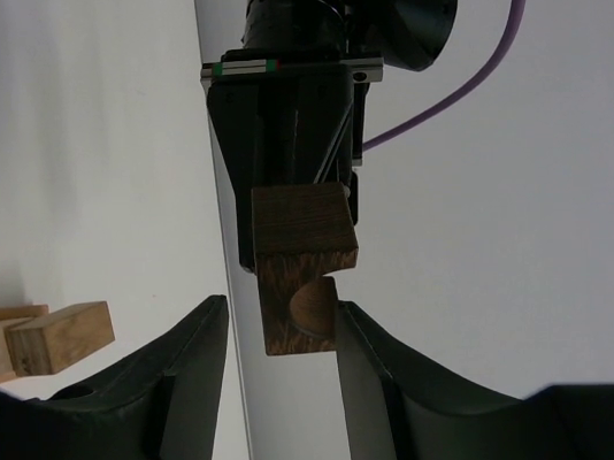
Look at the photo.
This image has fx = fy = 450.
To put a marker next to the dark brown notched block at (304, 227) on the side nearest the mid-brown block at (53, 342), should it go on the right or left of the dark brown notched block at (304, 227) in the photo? left
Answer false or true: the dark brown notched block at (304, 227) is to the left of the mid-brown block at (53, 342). false
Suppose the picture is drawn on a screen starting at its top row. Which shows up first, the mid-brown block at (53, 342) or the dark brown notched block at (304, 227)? the dark brown notched block
